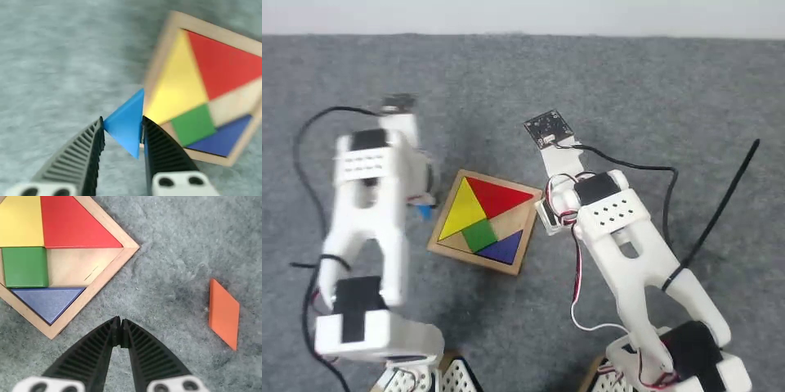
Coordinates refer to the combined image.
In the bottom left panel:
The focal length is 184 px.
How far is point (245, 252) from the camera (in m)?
0.174
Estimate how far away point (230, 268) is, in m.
0.175
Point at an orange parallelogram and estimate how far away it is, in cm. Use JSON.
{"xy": [223, 313], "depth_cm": 17.4}
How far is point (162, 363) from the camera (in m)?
0.090
